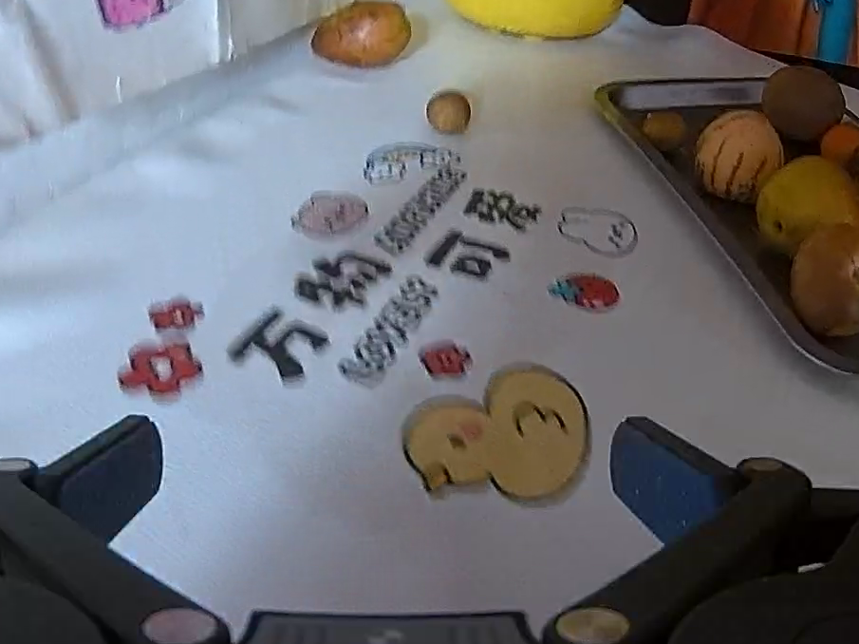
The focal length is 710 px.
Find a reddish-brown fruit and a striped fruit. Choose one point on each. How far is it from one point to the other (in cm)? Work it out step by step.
Reddish-brown fruit: pixel (362, 33), depth ≈ 48.1 cm
Striped fruit: pixel (738, 157), depth ≈ 34.4 cm
Difference across the image ≈ 23.1 cm
Depth difference = 48.1 − 34.4 = 13.7 cm
Distance = √(difference across the image² + depth difference²) = √(23.1² + 13.7²) = 26.9 cm
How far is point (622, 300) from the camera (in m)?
0.294
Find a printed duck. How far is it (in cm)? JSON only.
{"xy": [499, 434], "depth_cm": 23.1}
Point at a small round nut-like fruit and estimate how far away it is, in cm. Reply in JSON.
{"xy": [449, 111], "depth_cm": 41.1}
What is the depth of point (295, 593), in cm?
18.0
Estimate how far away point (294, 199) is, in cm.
35.1
